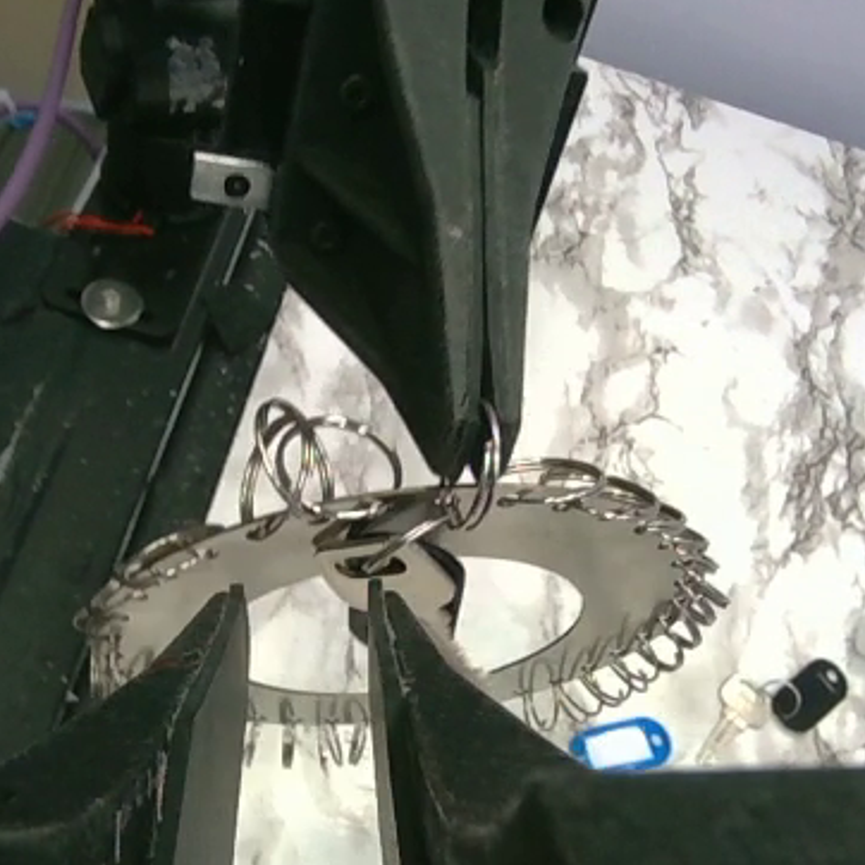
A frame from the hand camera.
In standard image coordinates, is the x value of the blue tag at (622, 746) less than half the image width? no
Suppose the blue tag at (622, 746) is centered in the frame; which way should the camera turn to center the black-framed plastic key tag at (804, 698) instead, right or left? right
